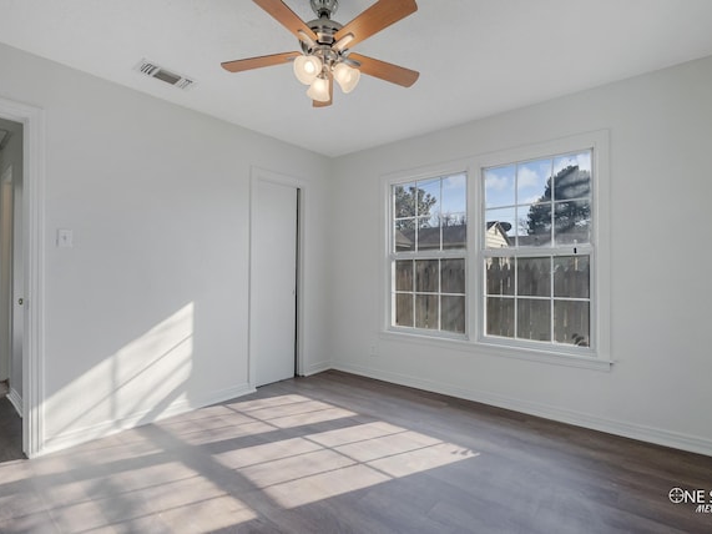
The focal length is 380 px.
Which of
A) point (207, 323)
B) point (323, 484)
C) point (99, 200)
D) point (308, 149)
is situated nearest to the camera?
point (323, 484)

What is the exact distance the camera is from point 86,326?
280cm

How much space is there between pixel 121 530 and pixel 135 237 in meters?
2.02

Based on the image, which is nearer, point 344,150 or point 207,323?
point 207,323

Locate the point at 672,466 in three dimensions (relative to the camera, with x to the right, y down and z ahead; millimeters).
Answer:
(1998, 1253, 2302)

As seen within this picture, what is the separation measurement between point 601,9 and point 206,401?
405 cm

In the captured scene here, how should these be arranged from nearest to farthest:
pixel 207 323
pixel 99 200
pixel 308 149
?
pixel 99 200 → pixel 207 323 → pixel 308 149

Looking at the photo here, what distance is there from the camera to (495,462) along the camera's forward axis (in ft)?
7.91

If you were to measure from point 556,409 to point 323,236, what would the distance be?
3059 millimetres

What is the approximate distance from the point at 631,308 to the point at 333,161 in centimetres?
352

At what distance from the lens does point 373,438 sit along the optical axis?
9.12 ft

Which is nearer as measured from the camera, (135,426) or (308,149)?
(135,426)

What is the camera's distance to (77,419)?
9.05ft

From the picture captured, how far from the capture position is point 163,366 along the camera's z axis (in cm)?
322

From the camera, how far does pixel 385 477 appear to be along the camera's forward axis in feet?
7.42

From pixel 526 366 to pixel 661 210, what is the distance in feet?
5.13

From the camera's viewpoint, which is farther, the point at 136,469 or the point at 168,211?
the point at 168,211

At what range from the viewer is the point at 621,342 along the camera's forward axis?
2748 millimetres

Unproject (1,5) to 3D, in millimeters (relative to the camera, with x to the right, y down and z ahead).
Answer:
(-1908, -1411, 2116)

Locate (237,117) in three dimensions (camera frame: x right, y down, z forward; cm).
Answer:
(-110, -139, 357)

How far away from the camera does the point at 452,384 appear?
145 inches

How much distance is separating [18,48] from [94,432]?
8.65 feet

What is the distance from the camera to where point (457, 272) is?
3.77m
